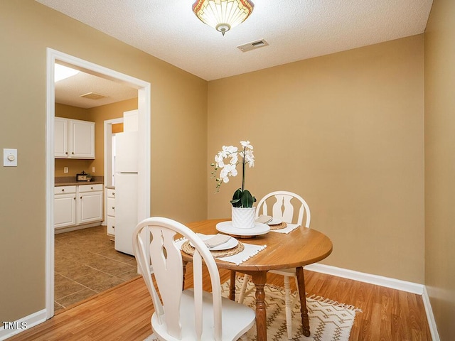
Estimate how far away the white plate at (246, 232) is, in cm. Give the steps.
Edge pixels: (215, 226), (270, 231)
Actual span ≈ 33.9 cm
Apparent span = √((270 - 215)² + (231 - 226)²) = 55 px
Focal length ≈ 260 px
Depth = focal length × actual span / apparent span = 260 × 33.9 / 55 = 160.3 cm
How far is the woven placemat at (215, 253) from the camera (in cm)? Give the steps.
Edge pixels: (181, 249), (243, 249)
Actual span ≈ 30.7 cm
Apparent span = 243 - 181 = 62 px
Depth = focal length × actual span / apparent span = 260 × 30.7 / 62 = 128.7 cm
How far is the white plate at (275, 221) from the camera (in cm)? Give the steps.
Edge pixels: (267, 223), (283, 221)
Actual span ≈ 11.7 cm
Apparent span = √((283 - 267)² + (223 - 221)²) = 16 px
Depth = focal length × actual span / apparent span = 260 × 11.7 / 16 = 190.1 cm
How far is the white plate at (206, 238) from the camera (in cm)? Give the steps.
Edge pixels: (189, 242), (238, 242)
Actual span ≈ 25.4 cm
Apparent span = 238 - 189 = 49 px
Depth = focal length × actual span / apparent span = 260 × 25.4 / 49 = 134.8 cm
